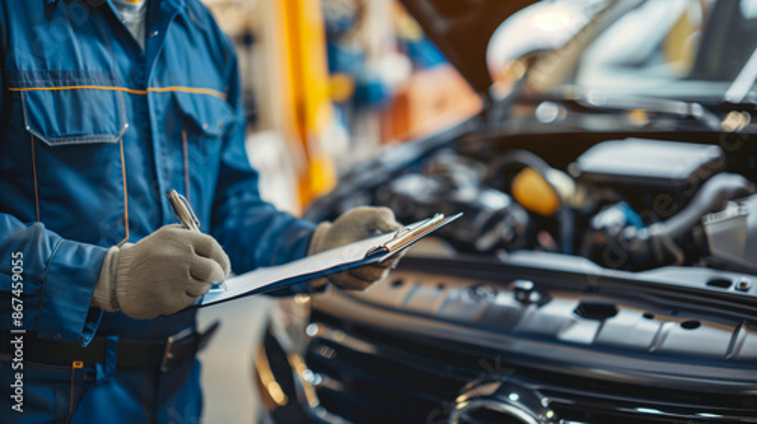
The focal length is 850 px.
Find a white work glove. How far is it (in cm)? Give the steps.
Position in the image: (159, 273)
Endpoints: (94, 294), (224, 253)
Span in pixels = √((224 − 94)² + (294 − 253)²) = 136 px
True span ≈ 13.2 cm
Depth = focal length × true span ÷ span in pixels = 850 × 13.2 ÷ 136 = 82.5 cm
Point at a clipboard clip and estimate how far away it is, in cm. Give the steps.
Position in the image: (411, 233)
Endpoints: (365, 256), (461, 214)
Span in pixels = √((461 − 365)² + (256 − 214)²) = 105 px
True span ≈ 10.9 cm
Depth = focal length × true span ÷ span in pixels = 850 × 10.9 ÷ 105 = 88.2 cm
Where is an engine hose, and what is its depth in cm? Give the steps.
Position in the image: (682, 224)
Endpoints: (632, 261), (744, 177)
Span in pixels = √((744 − 632)² + (261 − 177)²) = 140 px
True span ≈ 20.9 cm
Depth = focal length × true span ÷ span in pixels = 850 × 20.9 ÷ 140 = 126.9 cm
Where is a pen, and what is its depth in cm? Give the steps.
Position in the image: (188, 223)
Endpoints: (173, 190), (221, 291)
Span in pixels = √((221 − 173)² + (291 − 190)²) = 112 px
True span ≈ 11.5 cm
Depth = focal length × true span ÷ span in pixels = 850 × 11.5 ÷ 112 = 87.3 cm
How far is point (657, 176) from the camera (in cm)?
142.7
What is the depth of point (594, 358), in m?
1.015
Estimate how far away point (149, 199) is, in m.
0.918
